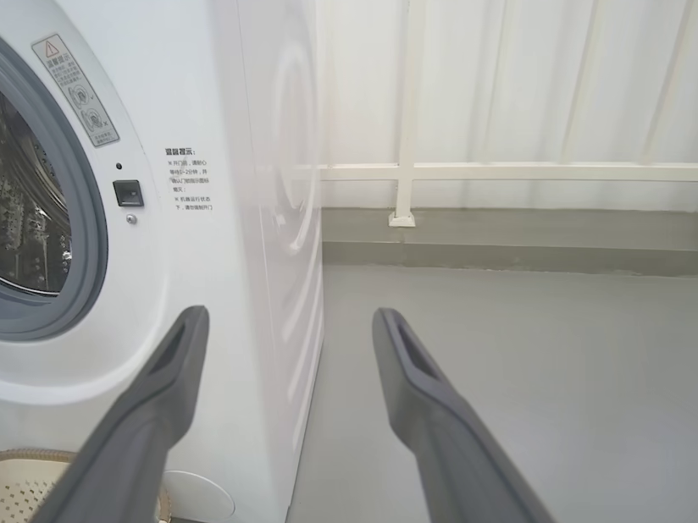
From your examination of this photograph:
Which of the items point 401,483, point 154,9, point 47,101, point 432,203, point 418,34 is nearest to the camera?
point 154,9

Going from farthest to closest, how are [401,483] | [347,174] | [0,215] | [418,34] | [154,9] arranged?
[347,174], [418,34], [401,483], [0,215], [154,9]

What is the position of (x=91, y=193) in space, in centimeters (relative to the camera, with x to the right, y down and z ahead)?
(-21.6, -5.9, 32.4)

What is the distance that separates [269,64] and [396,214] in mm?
963

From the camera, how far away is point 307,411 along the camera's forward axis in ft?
2.242

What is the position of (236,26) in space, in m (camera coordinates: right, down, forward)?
(-0.076, -0.160, 0.282)

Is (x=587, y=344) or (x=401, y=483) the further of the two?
(x=587, y=344)

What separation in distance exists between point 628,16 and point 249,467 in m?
1.288

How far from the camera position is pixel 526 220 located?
135.7cm

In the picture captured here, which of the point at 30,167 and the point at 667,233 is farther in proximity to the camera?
the point at 667,233

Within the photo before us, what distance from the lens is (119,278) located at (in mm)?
362

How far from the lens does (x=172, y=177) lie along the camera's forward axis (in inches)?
11.53

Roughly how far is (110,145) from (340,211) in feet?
3.679

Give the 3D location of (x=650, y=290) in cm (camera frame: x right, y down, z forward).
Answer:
(72.2, 7.3, 112.0)

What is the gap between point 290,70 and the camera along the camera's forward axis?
451mm

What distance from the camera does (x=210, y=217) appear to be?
0.306 m

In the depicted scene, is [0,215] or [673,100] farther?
[673,100]

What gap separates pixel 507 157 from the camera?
1271 millimetres

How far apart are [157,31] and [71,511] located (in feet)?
0.928

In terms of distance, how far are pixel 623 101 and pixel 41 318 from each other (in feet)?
4.487

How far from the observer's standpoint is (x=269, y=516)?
1.596 ft

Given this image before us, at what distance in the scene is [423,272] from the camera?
1196mm

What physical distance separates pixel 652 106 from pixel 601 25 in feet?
0.813
